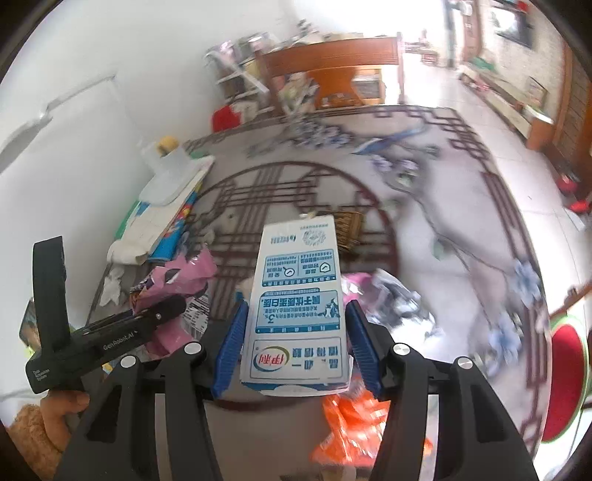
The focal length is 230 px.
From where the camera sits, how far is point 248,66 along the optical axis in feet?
2.508

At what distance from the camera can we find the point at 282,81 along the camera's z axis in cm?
108.1

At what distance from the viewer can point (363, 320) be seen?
0.097m

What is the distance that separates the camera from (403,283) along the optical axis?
243 mm

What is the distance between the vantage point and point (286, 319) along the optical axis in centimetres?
11.0

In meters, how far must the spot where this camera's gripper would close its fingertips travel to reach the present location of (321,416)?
0.151

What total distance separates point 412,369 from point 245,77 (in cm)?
110.4

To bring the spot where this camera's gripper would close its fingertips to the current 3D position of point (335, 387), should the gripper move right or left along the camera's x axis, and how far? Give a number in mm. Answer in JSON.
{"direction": "right", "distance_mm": 18}

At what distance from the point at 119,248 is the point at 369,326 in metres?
0.505

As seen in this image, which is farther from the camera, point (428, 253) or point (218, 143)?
point (218, 143)

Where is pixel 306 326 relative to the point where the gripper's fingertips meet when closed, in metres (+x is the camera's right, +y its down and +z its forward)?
(0.004, 0.001, -0.023)

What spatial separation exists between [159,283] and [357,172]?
332 mm

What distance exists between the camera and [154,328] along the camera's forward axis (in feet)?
0.503

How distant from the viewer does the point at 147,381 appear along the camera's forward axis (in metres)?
0.060

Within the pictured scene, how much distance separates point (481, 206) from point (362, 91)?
181.8cm

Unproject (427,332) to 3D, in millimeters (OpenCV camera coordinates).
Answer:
(126, 79, 182)

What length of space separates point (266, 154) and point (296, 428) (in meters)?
0.495

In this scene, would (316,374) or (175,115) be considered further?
(175,115)

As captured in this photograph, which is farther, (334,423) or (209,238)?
(209,238)

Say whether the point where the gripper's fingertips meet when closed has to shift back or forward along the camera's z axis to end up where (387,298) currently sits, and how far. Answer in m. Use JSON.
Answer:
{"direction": "forward", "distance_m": 0.054}

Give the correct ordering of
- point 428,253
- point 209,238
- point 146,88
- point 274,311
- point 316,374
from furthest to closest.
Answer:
point 146,88, point 209,238, point 428,253, point 274,311, point 316,374

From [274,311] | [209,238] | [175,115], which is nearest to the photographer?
[274,311]

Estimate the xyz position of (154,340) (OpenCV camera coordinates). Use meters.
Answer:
(-0.121, 0.078, 0.156)

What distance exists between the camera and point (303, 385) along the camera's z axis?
9.2cm

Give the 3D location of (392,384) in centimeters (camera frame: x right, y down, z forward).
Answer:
(3.3, 4.6, 6.3)

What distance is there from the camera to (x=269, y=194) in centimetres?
38.9

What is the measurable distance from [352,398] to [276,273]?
0.391 feet
